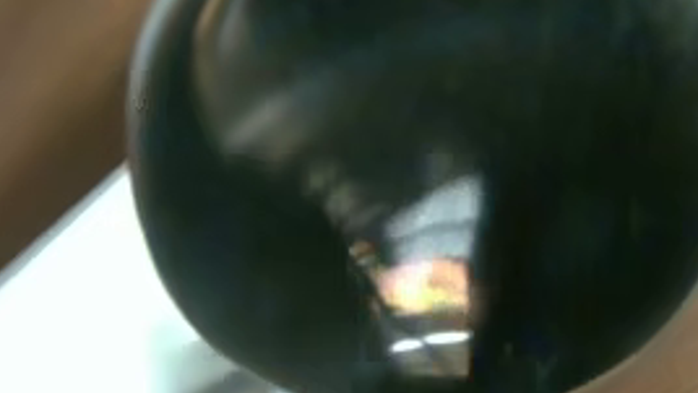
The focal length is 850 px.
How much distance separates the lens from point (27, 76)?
31.4 centimetres

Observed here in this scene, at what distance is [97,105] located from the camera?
30.7 centimetres

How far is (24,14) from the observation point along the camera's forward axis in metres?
0.307

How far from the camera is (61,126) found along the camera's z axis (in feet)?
1.033
